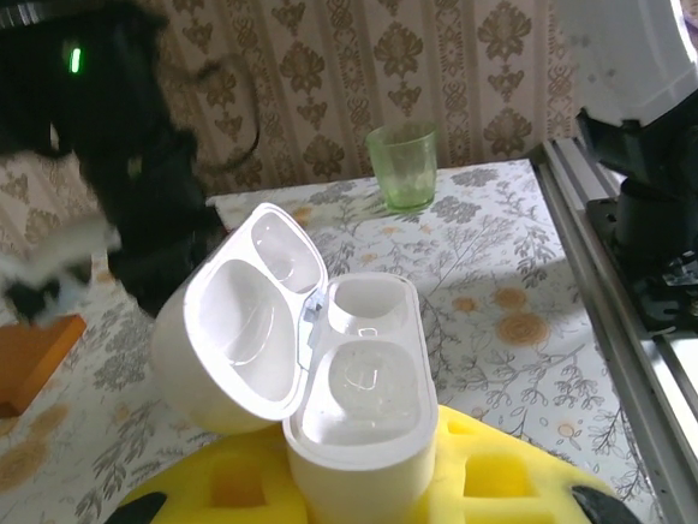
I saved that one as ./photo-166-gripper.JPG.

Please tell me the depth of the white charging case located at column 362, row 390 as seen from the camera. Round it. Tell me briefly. Somewhere near 7 cm.
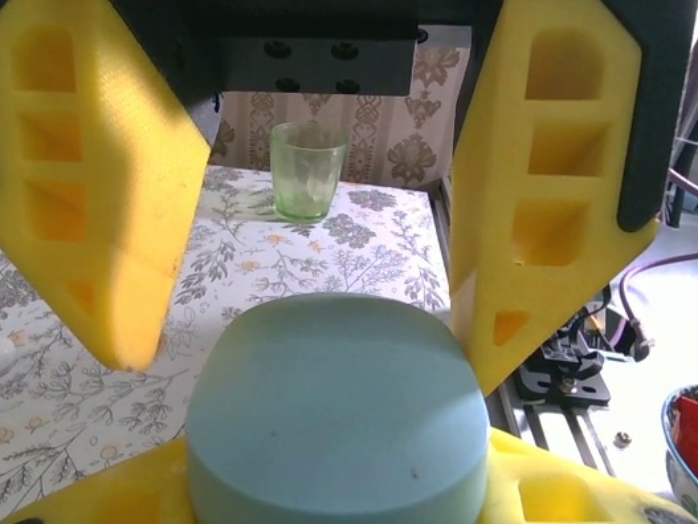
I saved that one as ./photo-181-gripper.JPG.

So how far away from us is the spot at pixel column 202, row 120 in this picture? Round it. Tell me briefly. 13 cm or so.
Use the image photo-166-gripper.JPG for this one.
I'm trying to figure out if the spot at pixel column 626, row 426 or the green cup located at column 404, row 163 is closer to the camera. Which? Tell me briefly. Looks like the spot at pixel column 626, row 426.
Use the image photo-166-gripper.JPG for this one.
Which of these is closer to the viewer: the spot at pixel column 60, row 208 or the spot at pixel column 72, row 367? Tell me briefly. The spot at pixel column 72, row 367 sits closer.
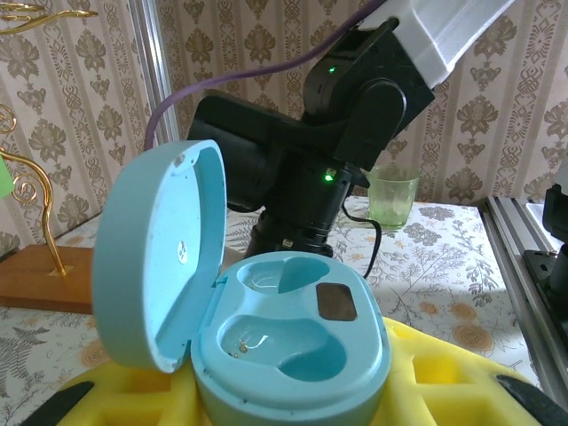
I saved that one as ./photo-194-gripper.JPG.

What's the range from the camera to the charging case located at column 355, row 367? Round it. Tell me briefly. The charging case located at column 355, row 367 sits about 6 cm away.
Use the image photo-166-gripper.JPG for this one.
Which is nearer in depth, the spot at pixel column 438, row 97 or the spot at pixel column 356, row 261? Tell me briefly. the spot at pixel column 356, row 261
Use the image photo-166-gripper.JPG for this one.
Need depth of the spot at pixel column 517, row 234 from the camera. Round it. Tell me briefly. That's 48 cm.
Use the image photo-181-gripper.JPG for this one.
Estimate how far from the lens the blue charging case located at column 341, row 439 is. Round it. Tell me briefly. Roughly 6 cm.
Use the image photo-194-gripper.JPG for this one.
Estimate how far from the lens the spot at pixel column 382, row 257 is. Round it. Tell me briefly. It's 51 cm away.
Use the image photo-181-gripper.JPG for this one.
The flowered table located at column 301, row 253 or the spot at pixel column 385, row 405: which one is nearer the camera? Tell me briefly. Closer: the spot at pixel column 385, row 405
